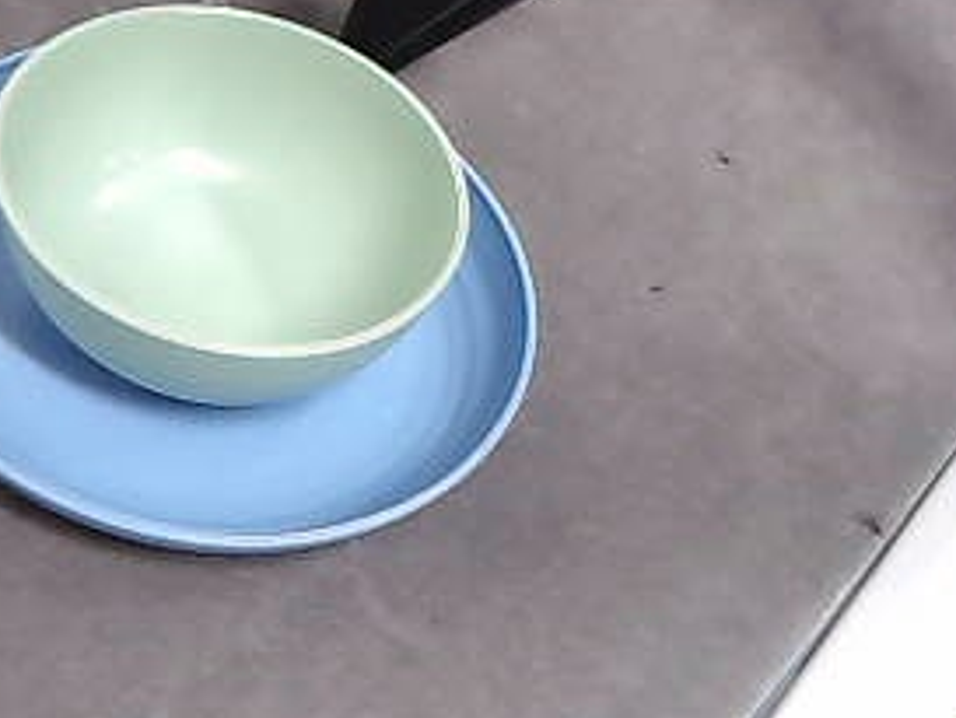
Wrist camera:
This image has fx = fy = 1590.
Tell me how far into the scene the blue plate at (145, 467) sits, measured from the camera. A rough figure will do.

44 cm

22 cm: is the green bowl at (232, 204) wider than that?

No

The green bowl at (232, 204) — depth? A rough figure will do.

50 cm

